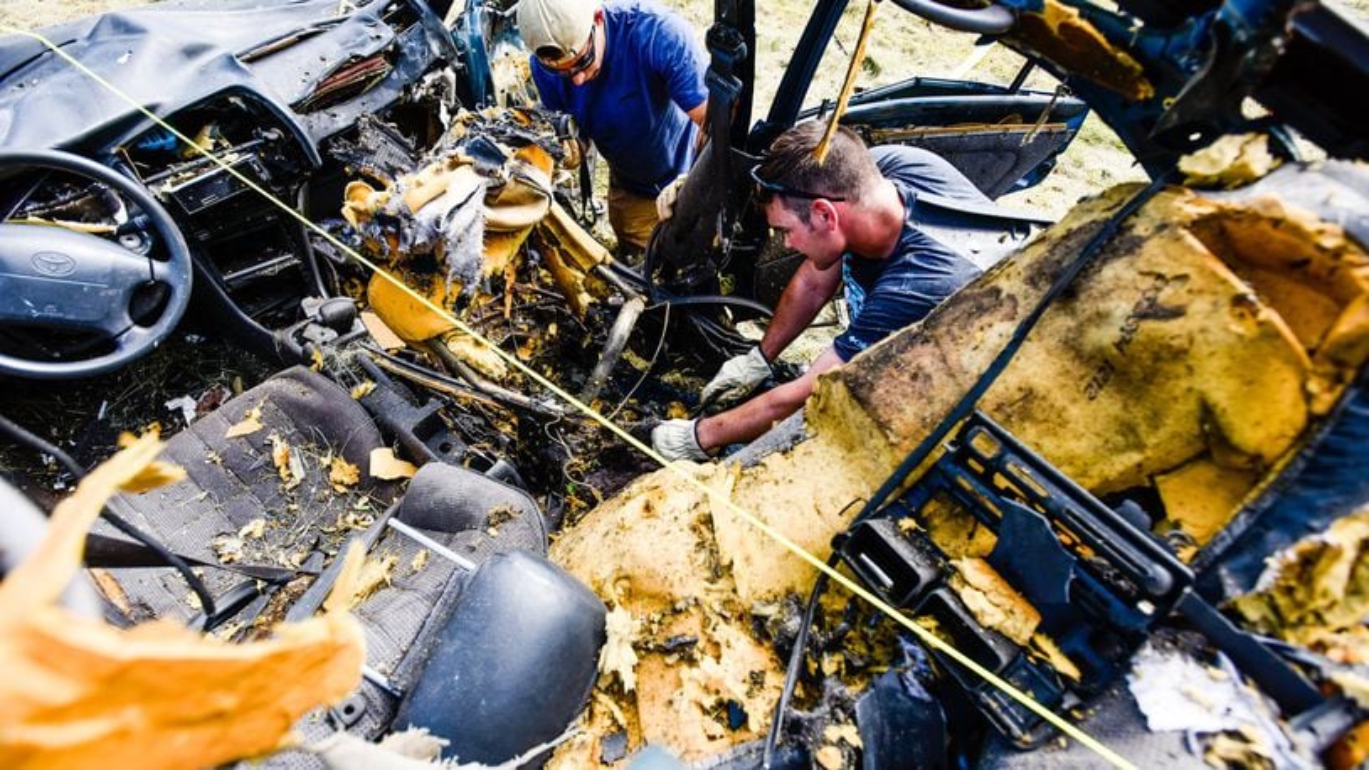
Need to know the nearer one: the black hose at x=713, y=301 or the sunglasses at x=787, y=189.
sunglasses
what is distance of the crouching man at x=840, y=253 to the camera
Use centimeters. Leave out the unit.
152.6
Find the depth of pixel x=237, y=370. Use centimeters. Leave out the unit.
164.7
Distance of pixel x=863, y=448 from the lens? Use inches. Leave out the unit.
39.9
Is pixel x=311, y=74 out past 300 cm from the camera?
no
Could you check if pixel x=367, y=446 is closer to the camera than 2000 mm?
yes
